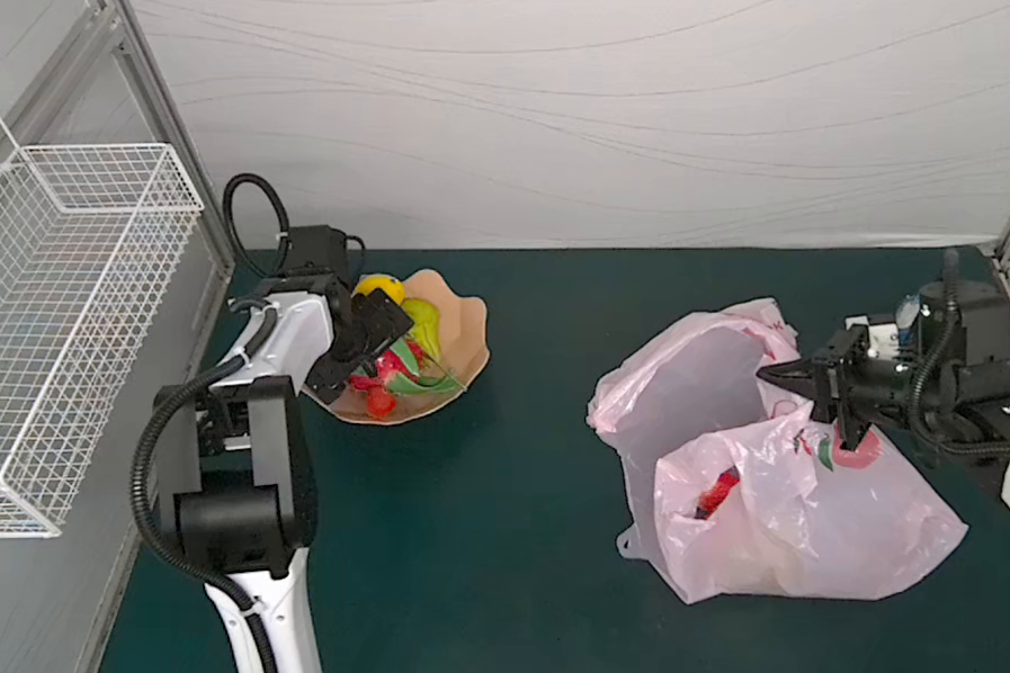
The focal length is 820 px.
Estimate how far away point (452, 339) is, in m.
1.109
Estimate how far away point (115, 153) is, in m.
0.778
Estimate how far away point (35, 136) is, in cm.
79.6
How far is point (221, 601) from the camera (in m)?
0.586
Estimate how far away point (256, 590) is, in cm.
58.7
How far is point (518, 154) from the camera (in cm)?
114.0
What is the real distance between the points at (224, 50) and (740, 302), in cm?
70.0
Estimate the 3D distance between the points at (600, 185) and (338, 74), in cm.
37.6
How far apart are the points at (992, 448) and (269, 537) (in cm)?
51.7
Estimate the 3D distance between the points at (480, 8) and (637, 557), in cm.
65.8
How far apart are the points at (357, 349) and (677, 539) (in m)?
0.407
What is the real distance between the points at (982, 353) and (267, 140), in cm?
92.9
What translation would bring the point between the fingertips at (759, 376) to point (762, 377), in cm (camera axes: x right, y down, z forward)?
0.1, 0.0, -1.2
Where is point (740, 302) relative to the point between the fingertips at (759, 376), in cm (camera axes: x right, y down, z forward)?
0.3, -7.6, 11.7
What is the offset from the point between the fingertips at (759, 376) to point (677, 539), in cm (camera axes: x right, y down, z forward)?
-8.1, 15.8, -0.6
